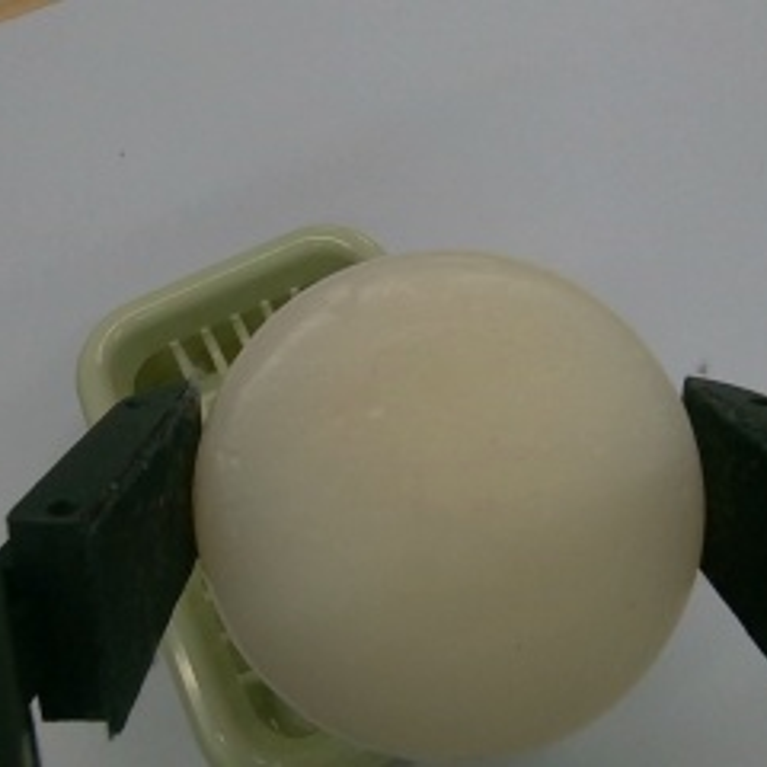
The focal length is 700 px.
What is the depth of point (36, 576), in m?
0.066
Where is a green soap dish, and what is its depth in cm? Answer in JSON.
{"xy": [170, 337], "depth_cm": 18.1}
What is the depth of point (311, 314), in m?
0.085
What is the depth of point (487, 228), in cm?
21.8
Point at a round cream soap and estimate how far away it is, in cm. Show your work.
Pixel: (449, 480)
Endpoints: (196, 506), (701, 506)
Size in the image = 701 - 196 = 505 px
Real size: about 6.2 cm
Distance = focal length * real size / size in the image = 700 * 6.2 / 505 = 8.6 cm
